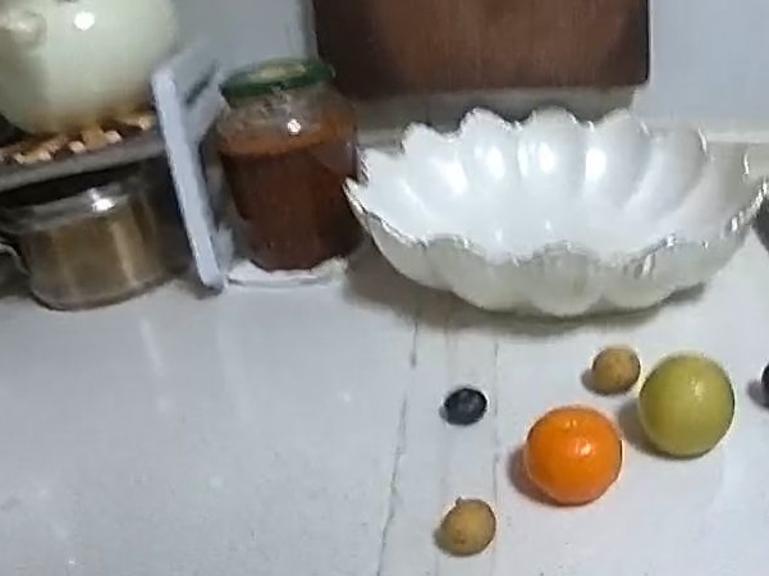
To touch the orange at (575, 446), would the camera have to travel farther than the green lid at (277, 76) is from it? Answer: no
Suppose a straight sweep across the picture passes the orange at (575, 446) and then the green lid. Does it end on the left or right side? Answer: left
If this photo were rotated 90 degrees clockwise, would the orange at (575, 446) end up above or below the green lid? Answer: below
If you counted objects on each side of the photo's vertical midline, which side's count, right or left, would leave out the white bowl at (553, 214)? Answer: left
